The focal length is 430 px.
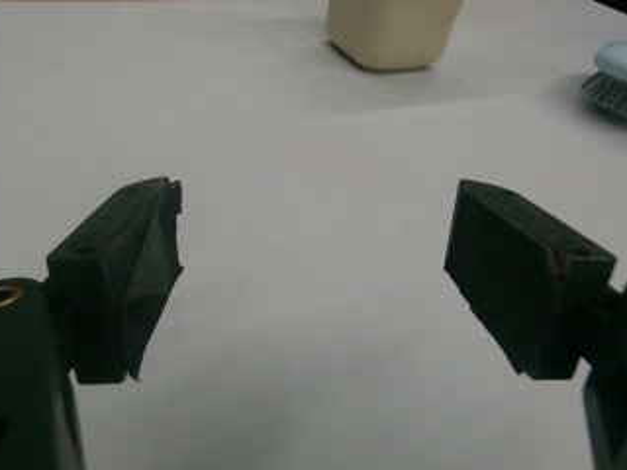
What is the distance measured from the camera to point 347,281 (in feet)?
0.579

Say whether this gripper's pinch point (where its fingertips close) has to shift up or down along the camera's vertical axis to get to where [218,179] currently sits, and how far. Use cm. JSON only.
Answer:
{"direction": "up", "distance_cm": 2.3}

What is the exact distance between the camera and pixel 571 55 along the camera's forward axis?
0.434m

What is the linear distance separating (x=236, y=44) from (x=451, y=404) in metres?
0.305

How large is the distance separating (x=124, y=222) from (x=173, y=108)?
7.56 inches

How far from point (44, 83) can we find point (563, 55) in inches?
17.99

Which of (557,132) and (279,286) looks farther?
(557,132)

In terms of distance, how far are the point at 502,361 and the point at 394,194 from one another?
0.097 meters

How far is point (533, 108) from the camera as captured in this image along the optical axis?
0.330 m

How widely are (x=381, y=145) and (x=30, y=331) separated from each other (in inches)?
8.83

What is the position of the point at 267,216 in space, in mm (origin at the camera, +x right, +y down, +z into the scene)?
(-22, -9, 197)

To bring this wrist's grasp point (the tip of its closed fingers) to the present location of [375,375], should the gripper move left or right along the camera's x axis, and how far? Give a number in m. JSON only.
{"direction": "right", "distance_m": 0.022}

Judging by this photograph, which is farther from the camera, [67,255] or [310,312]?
[310,312]

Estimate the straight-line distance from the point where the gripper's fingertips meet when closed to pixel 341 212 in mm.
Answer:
101

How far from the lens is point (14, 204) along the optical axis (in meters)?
0.176

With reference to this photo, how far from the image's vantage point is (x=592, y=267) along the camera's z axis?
75 mm

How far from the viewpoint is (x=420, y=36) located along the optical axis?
1.044 ft

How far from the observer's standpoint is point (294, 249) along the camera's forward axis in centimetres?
18.4

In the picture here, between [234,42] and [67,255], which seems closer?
[67,255]

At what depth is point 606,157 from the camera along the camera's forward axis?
290mm

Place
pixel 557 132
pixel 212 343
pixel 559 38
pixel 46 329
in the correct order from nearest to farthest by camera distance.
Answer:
1. pixel 46 329
2. pixel 212 343
3. pixel 557 132
4. pixel 559 38

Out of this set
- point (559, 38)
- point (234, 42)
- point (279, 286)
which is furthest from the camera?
point (559, 38)

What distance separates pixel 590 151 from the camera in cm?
29.3

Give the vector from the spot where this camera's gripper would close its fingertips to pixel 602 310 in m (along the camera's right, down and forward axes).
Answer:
(0.052, 0.018, -0.031)

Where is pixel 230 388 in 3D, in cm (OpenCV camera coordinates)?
(-2.7, 4.9, 13.5)

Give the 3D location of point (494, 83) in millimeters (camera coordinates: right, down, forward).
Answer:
(148, -124, 354)

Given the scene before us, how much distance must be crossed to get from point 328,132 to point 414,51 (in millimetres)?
123
